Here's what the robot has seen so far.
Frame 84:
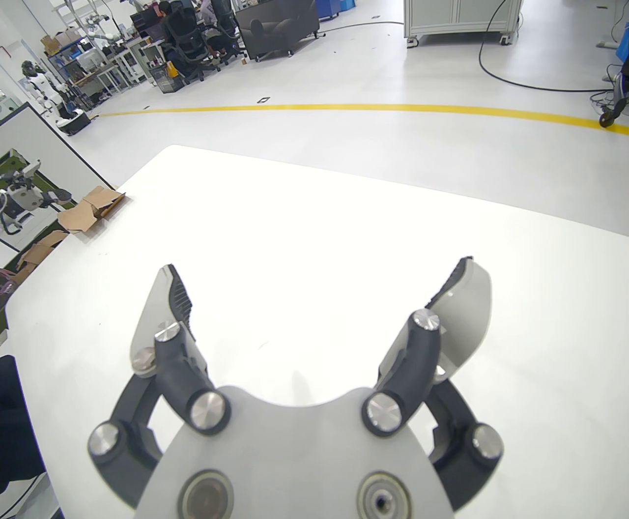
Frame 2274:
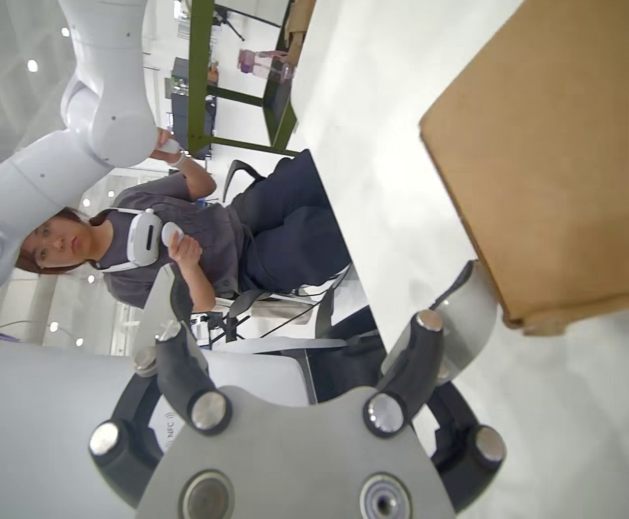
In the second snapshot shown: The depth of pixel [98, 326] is 3.19 m.
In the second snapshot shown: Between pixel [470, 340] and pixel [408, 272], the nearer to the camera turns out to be pixel [470, 340].
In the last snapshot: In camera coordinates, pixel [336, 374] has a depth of 0.63 m.
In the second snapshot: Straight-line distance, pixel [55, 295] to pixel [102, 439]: 4.71 m.
